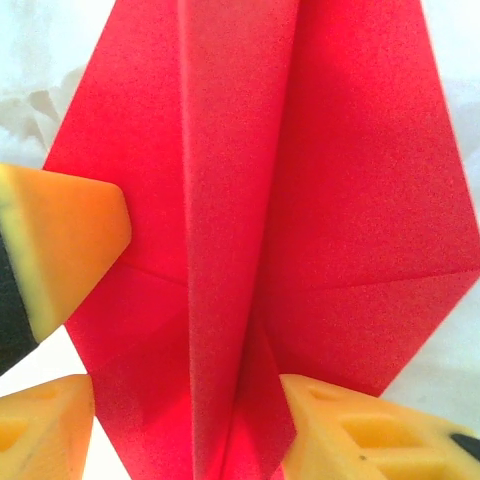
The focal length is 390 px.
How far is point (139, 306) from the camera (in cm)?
10.6
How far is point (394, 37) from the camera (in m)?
0.082
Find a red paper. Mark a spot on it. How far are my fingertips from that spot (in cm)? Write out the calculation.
Where the fingertips would meet: at (185, 392), depth ~ 9.3 cm
Red paper: at (256, 304), depth ~ 9.8 cm
Ahead = object depth - fingertip depth = 9.8 - 9.3 = 0.5 cm
Right of the fingertips ~ 1.8 cm
Down from the fingertips ~ -2.0 cm
Total distance = sqrt(ahead**2 + right**2 + down**2) = sqrt(0.5**2 + 1.8**2 + (-2.0)**2) = 2.7 cm
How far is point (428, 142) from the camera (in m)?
0.082
